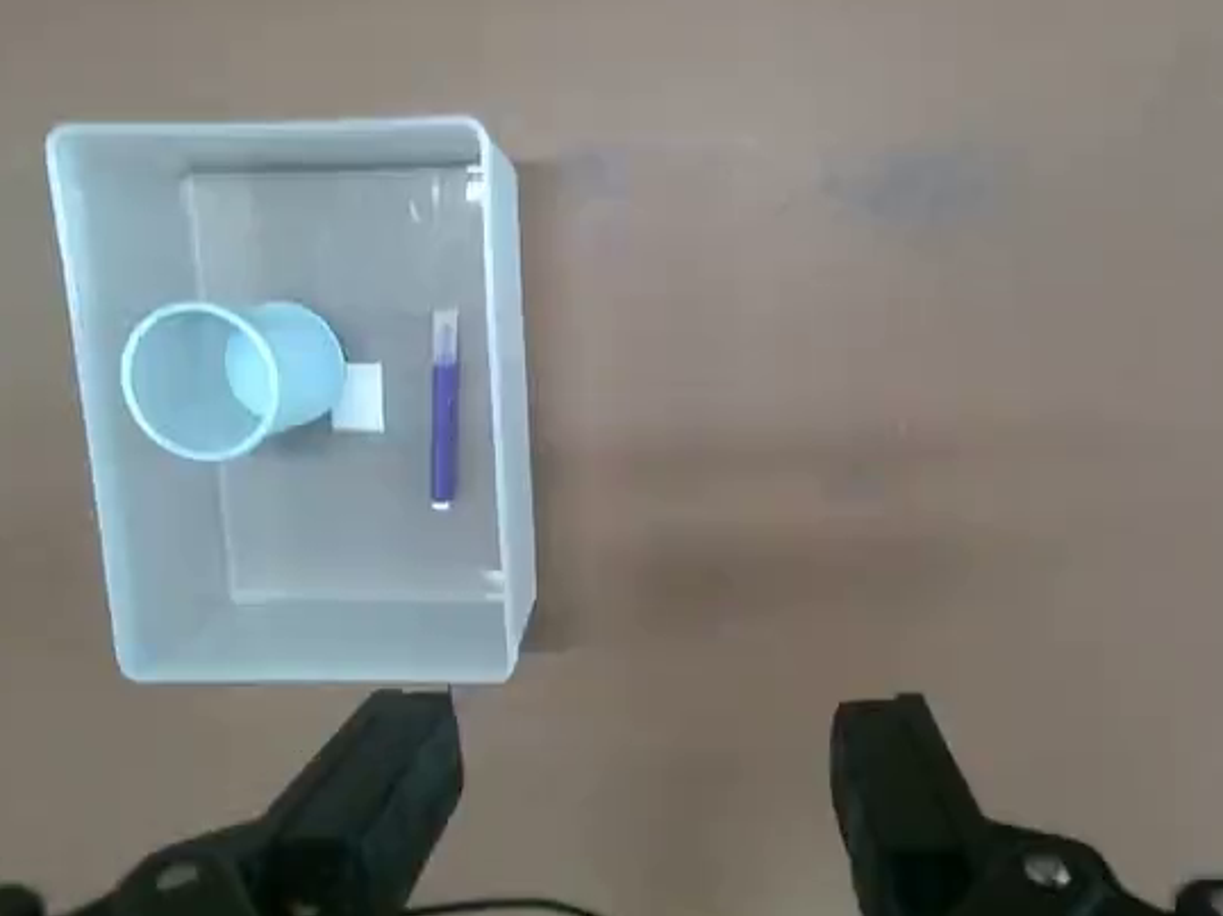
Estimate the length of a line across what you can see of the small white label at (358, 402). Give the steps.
Real size ≈ 4.5 cm
Opposite edges: (358, 364), (358, 430)
Apparent size = 430 - 364 = 66 px
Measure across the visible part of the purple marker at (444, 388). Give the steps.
Real size ≈ 13.6 cm
Opposite edges: (444, 310), (444, 510)
Apparent size = 510 - 310 = 200 px
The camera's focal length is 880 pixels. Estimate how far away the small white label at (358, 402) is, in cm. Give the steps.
Distance from the camera = focal length × real size / apparent size = 880 × 4.5 / 66 = 60.0 cm
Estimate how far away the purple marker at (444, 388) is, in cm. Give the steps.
Distance from the camera = focal length × real size / apparent size = 880 × 13.6 / 200 = 59.8 cm
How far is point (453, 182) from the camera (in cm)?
56.4
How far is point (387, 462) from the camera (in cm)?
59.8
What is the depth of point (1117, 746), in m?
0.630
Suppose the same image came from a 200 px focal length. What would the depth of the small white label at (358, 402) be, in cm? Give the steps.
Distance from the camera = focal length × real size / apparent size = 200 × 4.5 / 66 = 13.6 cm
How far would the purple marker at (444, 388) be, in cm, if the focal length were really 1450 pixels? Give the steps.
Distance from the camera = focal length × real size / apparent size = 1450 × 13.6 / 200 = 98.6 cm
